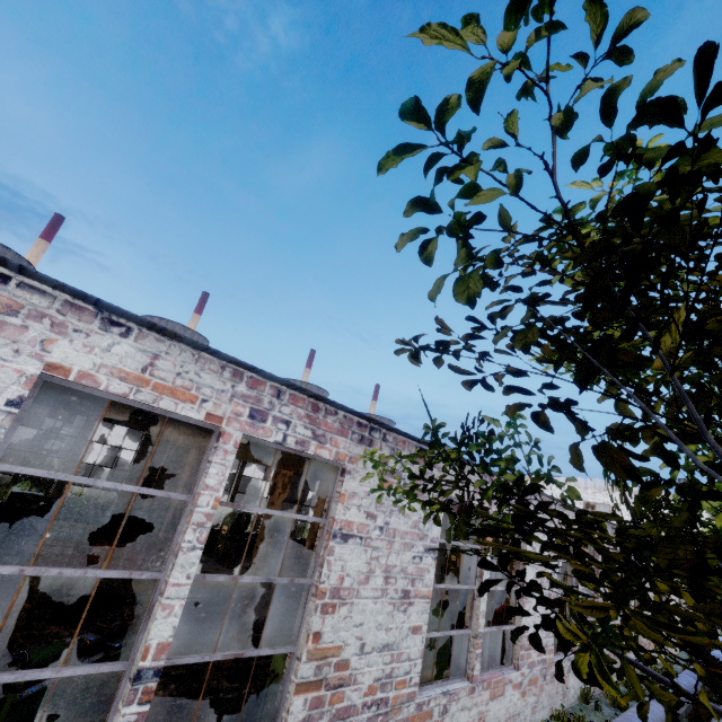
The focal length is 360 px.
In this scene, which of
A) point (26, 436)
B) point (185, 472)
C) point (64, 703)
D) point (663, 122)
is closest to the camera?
point (663, 122)

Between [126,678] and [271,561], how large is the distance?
4313mm

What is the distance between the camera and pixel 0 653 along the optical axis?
20.0ft

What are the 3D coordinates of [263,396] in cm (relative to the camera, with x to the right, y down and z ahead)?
(-123, 45, 455)

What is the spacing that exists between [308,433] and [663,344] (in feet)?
12.8

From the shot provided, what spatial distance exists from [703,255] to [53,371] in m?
5.27

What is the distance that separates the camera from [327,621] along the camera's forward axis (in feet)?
15.9

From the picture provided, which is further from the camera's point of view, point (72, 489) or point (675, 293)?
point (72, 489)

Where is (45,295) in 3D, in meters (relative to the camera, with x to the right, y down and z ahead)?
(-2.82, -0.59, 3.23)

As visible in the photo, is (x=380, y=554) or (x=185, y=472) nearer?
(x=380, y=554)

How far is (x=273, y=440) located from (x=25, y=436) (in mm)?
22449

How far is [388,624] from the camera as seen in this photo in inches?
220

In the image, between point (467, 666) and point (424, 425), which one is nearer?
point (424, 425)

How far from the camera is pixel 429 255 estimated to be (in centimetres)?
174

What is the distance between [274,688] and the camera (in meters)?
4.69

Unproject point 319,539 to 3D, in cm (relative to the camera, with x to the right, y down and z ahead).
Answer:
(-58, 252, 510)

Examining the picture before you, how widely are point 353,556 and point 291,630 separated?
670 cm

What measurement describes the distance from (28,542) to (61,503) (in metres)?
1.74

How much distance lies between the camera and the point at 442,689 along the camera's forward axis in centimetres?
635

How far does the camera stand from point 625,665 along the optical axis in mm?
1790

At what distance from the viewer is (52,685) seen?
13.2 ft

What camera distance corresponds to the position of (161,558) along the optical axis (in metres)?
11.4

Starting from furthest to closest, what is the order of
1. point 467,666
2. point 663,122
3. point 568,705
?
1. point 568,705
2. point 467,666
3. point 663,122
